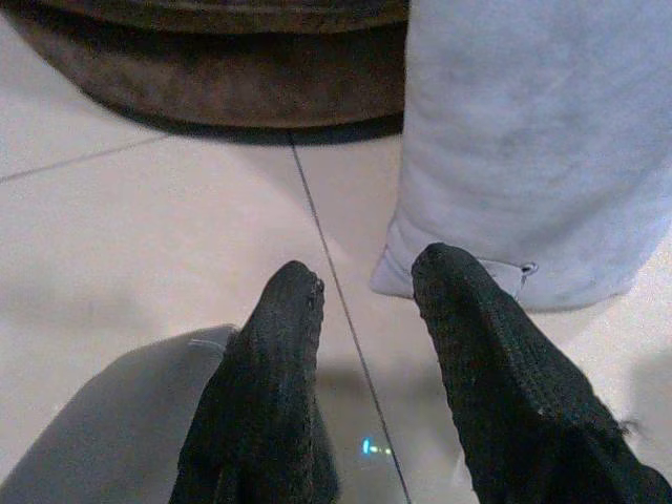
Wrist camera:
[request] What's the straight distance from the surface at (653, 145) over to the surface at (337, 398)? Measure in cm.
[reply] 34.4 centimetres
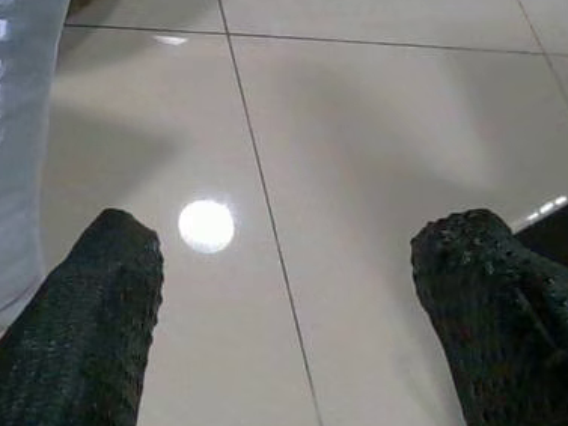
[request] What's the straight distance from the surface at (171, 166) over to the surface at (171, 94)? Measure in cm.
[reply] 10.7 centimetres
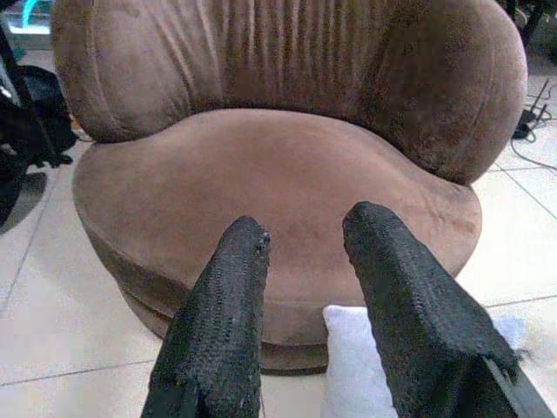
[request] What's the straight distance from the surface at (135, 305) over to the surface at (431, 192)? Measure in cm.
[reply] 62.2 centimetres
